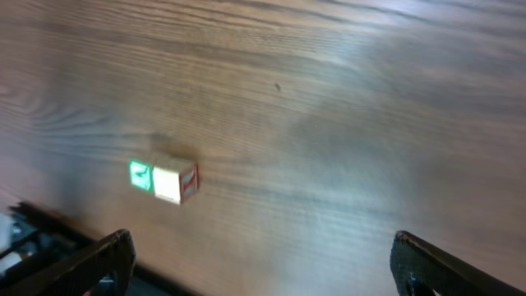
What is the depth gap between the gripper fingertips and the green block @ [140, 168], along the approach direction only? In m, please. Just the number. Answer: 0.150
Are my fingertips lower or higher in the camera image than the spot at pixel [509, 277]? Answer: higher
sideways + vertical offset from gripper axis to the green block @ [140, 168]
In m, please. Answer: left by 0.116; down by 0.054
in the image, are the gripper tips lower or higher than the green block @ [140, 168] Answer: lower
